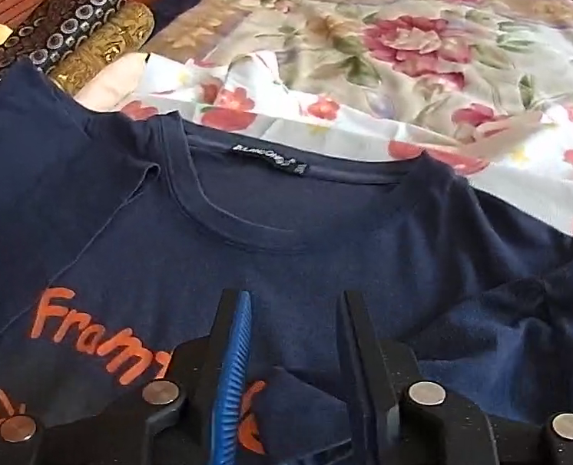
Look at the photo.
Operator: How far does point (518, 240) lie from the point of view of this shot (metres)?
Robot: around 0.219 meters
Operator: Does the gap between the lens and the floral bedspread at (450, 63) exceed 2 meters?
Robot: no
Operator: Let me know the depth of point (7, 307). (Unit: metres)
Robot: around 0.236 meters
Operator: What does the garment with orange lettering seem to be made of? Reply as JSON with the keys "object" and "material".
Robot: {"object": "garment with orange lettering", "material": "fabric"}
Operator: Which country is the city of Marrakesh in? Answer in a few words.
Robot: Morocco
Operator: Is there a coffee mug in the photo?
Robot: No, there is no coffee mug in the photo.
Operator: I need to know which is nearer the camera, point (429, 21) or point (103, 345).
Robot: point (103, 345)
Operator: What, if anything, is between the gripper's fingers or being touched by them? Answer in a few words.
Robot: Possibly touching the dark blue shirt
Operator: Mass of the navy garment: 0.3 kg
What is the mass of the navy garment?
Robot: The navy garment has a mass of 0.3 kg.
